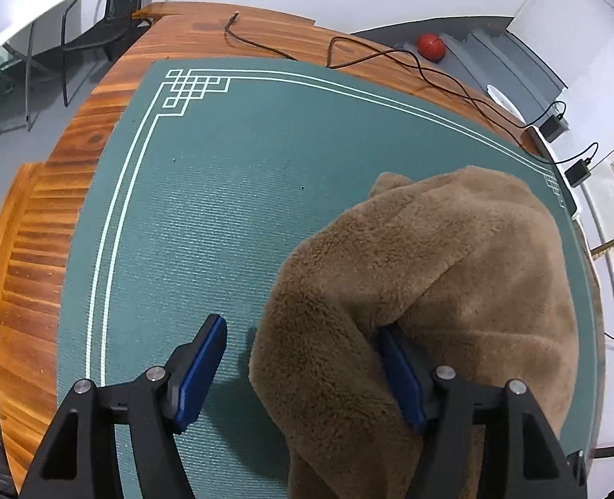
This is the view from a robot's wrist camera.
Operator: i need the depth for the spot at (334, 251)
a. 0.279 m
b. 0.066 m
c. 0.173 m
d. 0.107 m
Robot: d.
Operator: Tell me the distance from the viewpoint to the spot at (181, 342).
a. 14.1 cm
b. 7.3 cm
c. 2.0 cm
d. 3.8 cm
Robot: a.
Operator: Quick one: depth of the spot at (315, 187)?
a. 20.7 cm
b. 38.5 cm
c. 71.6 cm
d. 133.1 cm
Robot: a.
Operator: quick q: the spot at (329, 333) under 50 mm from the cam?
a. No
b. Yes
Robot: a.
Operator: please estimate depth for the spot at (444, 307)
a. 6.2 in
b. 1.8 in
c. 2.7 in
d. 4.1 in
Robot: d.
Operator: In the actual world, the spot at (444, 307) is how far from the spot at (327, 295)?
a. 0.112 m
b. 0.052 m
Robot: b.
